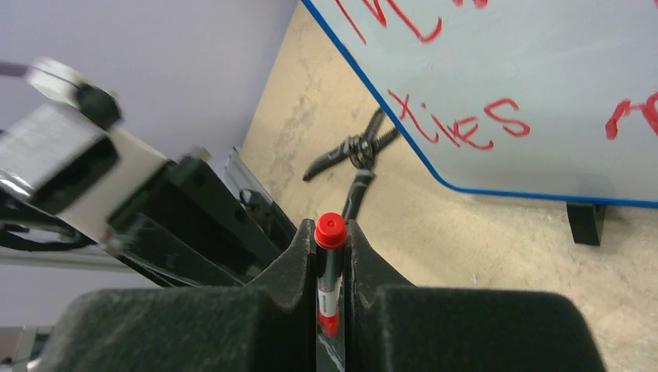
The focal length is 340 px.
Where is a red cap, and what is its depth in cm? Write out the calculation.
Pixel: (330, 226)
Endpoints: (315, 230), (347, 230)
Size in the image = 347 − 315 = 32 px
Physical size ≈ 1.1 cm
Depth = focal length × physical size / size in the image = 340 × 1.1 / 32 = 11.7 cm
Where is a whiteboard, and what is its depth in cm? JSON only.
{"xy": [513, 83], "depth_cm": 16.2}
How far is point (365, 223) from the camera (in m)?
0.38
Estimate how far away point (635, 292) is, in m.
0.19
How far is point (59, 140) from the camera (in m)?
0.14
